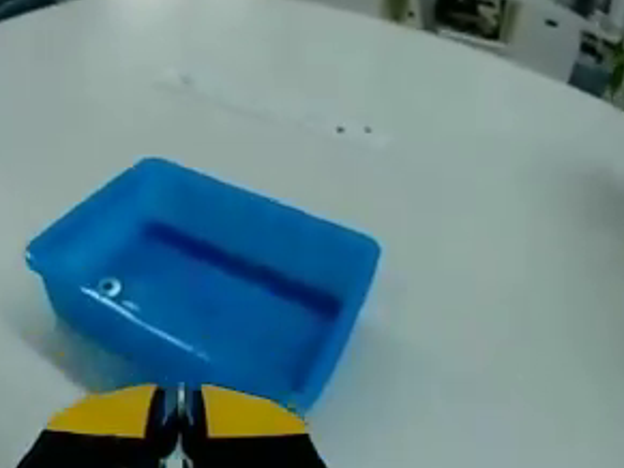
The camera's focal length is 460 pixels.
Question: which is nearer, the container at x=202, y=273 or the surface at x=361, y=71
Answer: the container at x=202, y=273

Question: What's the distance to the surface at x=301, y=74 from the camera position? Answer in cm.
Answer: 58.6 centimeters

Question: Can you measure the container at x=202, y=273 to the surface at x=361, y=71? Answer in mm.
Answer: 452 millimeters

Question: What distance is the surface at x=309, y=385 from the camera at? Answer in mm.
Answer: 190 millimeters

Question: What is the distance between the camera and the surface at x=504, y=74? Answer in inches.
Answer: 30.6 inches

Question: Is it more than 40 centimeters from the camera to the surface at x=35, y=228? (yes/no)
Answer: no

